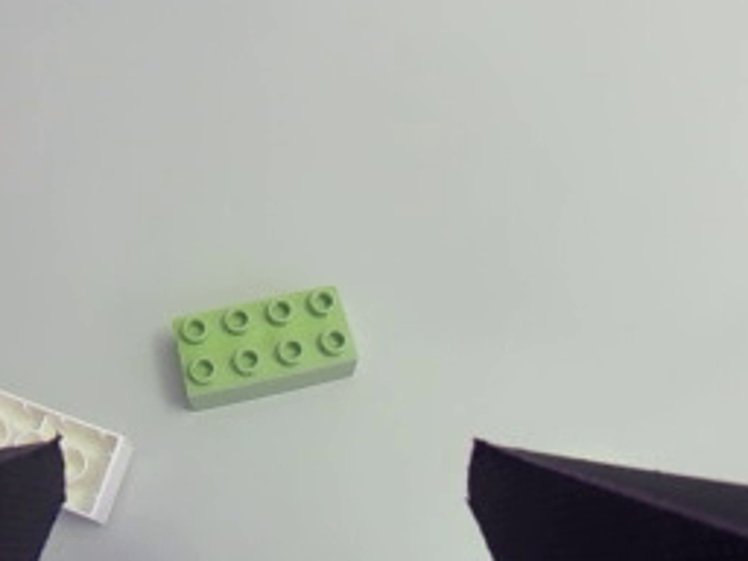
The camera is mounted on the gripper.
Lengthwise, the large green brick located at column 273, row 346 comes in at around 6.0 cm.
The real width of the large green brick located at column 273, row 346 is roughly 3.4 cm.
